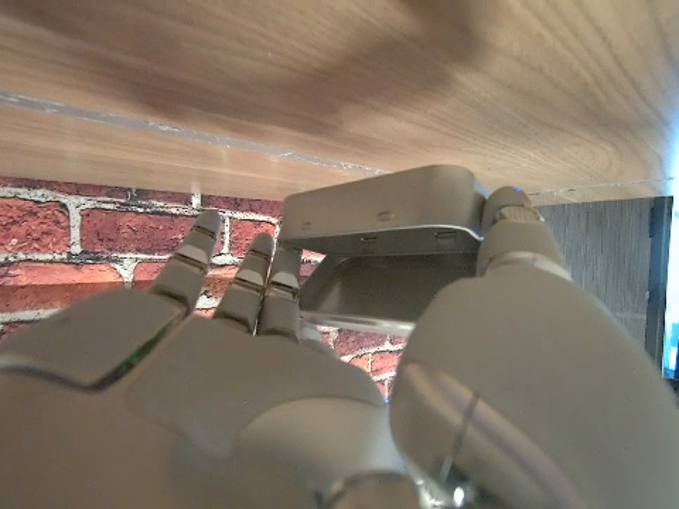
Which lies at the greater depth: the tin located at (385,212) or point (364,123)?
point (364,123)
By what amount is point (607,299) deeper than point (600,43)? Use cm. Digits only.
142.2
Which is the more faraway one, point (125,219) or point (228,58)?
point (125,219)
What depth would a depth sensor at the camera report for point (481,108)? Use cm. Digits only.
18.9
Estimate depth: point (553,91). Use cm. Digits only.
17.0
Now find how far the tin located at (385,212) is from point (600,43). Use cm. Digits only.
10.4
